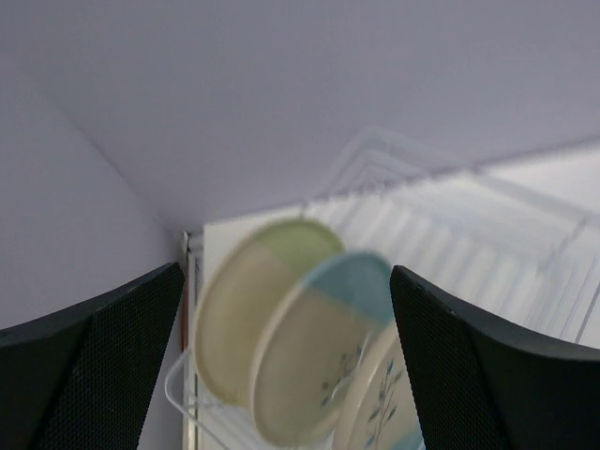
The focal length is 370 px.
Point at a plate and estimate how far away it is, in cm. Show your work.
Position in the image: (240, 297)
Opposite edges: (203, 381), (304, 220)
Span in pixels = sqrt((304 - 203)**2 + (381 - 220)**2) = 190 px
Real span ~ 18.4 cm
Distance = focal length * real span / span in pixels = 370 * 18.4 / 190 = 35.8 cm
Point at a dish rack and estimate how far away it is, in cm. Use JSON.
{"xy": [516, 250], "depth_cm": 50.7}
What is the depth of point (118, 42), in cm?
33.6
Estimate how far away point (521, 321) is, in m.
0.458
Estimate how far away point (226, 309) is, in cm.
34.6
